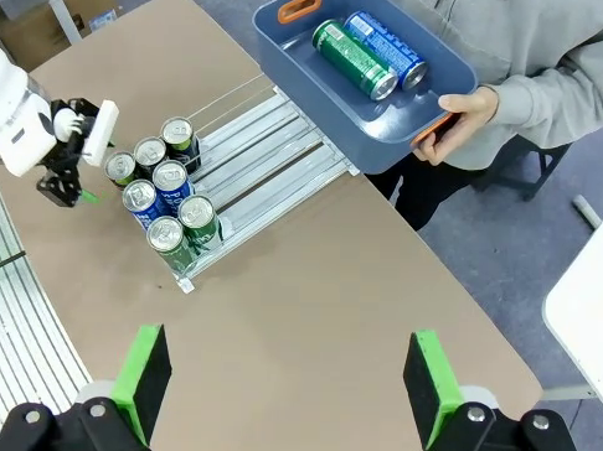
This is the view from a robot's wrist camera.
[INFO] the spot at [468, 161] distance from lens: 81cm
[INFO] the blue can at [386, 45] camera depth: 59cm
[INFO] the spot at [572, 249] distance from lens: 175cm
[INFO] the spot at [503, 43]-to-spot at [73, 35] depth gap: 117cm
[INFO] Euclidean distance the green can at [354, 57] to the blue bin at [299, 73]: 9cm
[INFO] distance from camera to the green can at [354, 57]: 58cm
[INFO] the blue bin at [299, 73] camera distance: 55cm
